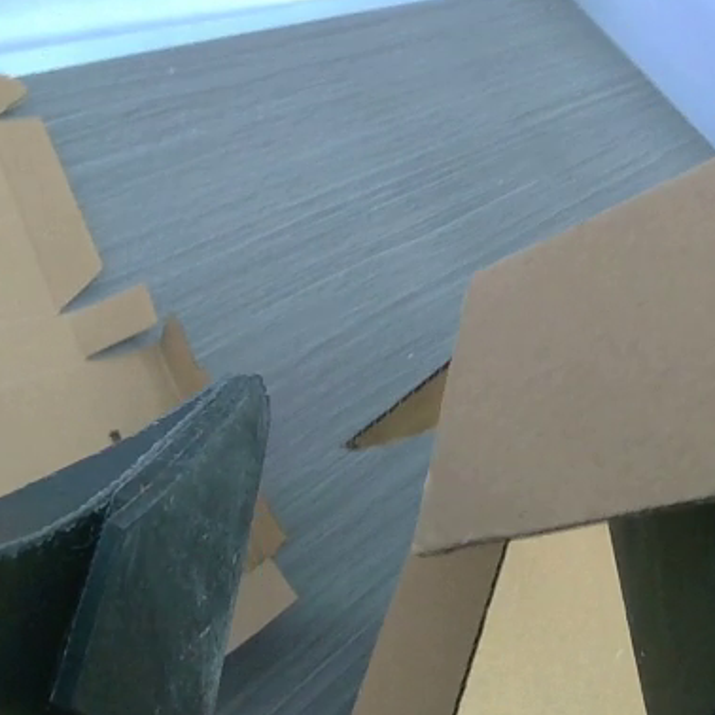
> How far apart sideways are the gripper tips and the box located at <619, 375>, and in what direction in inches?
1.3 inches right
